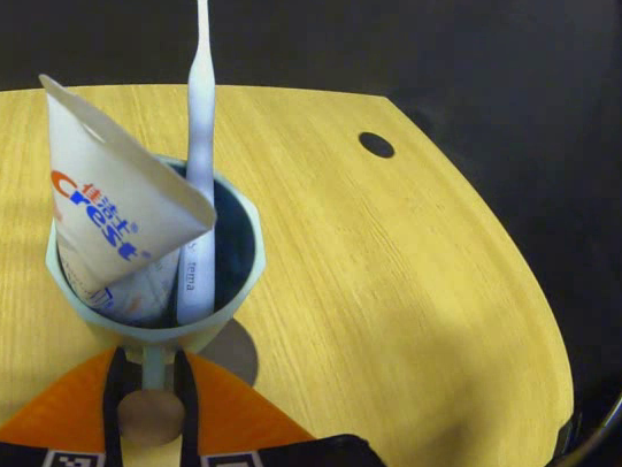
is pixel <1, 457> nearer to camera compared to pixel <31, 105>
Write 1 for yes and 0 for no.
1
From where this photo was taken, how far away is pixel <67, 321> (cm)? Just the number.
18
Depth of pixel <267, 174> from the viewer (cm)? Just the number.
32
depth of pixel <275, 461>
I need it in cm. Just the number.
8
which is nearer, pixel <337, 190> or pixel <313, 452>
pixel <313, 452>
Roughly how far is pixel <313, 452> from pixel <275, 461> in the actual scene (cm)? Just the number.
1
